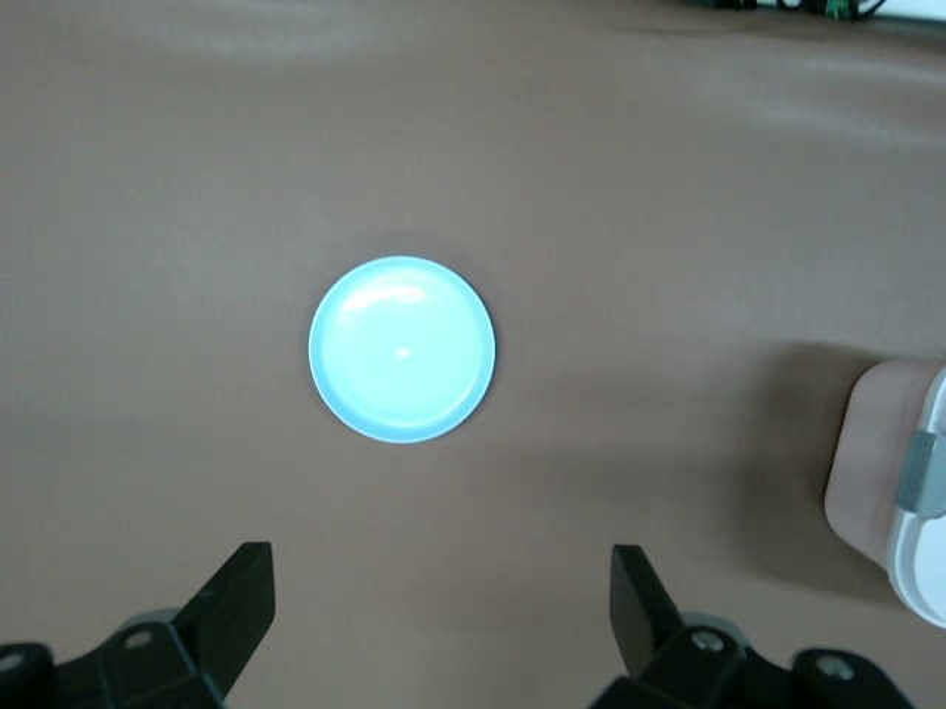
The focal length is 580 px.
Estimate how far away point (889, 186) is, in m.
0.580
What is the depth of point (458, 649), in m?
0.607
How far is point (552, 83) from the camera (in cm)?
57.5
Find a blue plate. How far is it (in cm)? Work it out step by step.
Position in the image: (402, 340)
Endpoints: (402, 256), (402, 442)
Size in the image = 442 − 256 = 186 px
True size ≈ 18.8 cm
Distance from the camera = focal length × true size ÷ size in the image = 580 × 18.8 ÷ 186 = 58.6 cm
